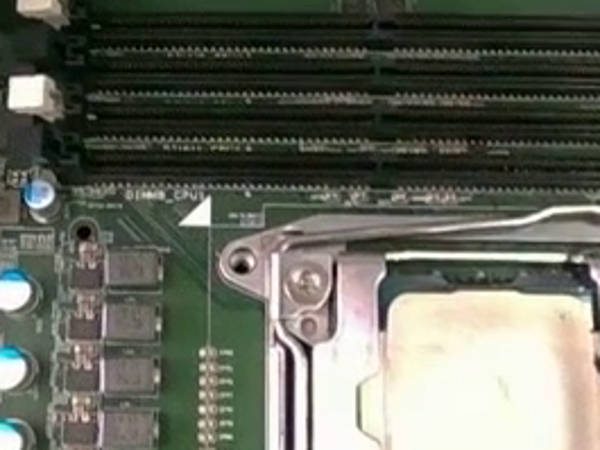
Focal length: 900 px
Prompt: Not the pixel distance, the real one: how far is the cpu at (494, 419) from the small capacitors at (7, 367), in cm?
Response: around 9.1cm

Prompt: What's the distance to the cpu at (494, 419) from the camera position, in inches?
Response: around 6.7in

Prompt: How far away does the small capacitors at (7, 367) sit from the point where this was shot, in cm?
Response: around 16.3cm

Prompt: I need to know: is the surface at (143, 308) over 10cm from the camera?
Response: yes

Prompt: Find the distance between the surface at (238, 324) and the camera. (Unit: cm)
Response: around 17.7cm

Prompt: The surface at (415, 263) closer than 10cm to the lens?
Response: no

